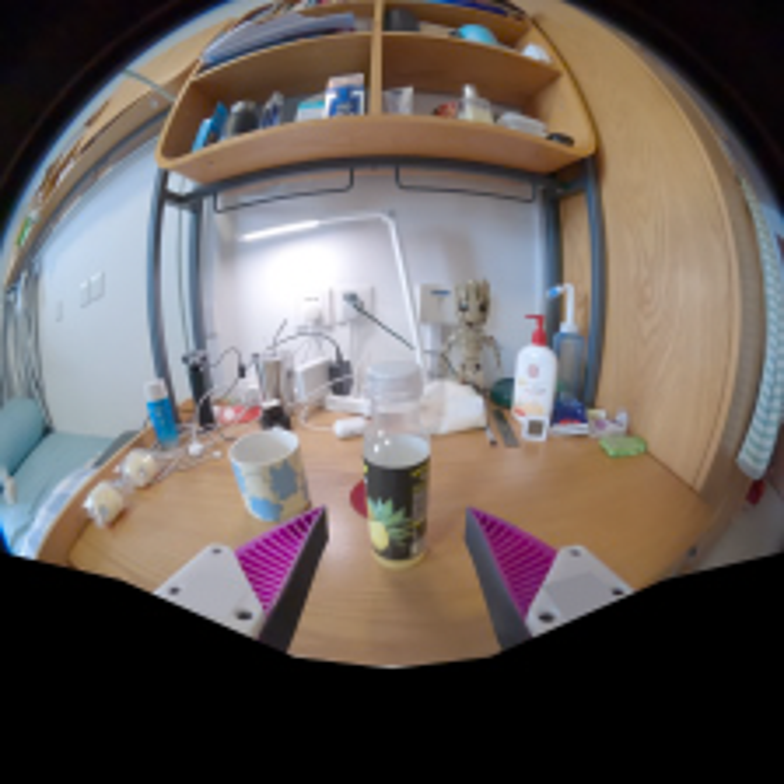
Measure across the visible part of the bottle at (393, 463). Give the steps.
Physical size ~ 4.4 cm
Edge pixels: (365, 463), (428, 463)
Apparent size = 428 - 365 = 63 px
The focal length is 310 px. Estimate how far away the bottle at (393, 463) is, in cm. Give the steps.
Distance from the camera = focal length * physical size / apparent size = 310 * 4.4 / 63 = 21.7 cm
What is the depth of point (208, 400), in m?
0.523
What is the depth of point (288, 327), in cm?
66.8
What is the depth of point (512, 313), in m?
0.685
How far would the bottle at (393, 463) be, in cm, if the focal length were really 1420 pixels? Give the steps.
Distance from the camera = focal length * physical size / apparent size = 1420 * 4.4 / 63 = 99.2 cm
